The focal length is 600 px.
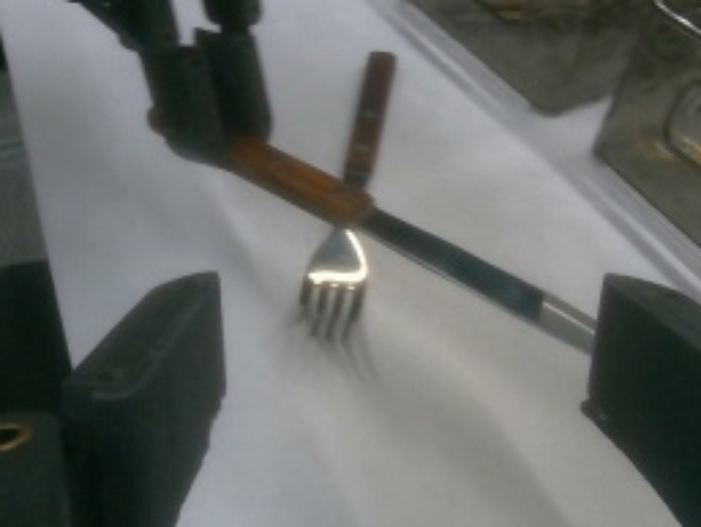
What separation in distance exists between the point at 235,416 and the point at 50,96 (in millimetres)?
207

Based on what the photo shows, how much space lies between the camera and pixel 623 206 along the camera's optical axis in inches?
10.73

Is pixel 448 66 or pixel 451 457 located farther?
pixel 448 66

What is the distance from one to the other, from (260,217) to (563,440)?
0.147 m

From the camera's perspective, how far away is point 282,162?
20.1 cm

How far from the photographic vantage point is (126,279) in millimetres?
229

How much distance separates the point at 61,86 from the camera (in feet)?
1.009

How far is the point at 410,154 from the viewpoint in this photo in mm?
287

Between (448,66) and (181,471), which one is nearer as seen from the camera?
(181,471)

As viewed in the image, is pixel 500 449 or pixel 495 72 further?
pixel 495 72

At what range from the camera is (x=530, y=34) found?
30.0 centimetres

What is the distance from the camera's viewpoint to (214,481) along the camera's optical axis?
18.0 centimetres

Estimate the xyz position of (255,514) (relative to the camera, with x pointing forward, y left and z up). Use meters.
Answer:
(0.174, 0.028, -0.074)

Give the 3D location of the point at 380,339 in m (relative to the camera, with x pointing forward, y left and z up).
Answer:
(0.217, -0.011, -0.028)

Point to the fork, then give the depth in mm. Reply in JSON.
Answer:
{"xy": [339, 263], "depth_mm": 239}

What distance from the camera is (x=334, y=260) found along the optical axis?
0.786 feet

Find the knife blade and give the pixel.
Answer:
(459,271)

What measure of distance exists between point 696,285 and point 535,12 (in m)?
0.150

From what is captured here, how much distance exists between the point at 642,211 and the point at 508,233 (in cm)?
6.8
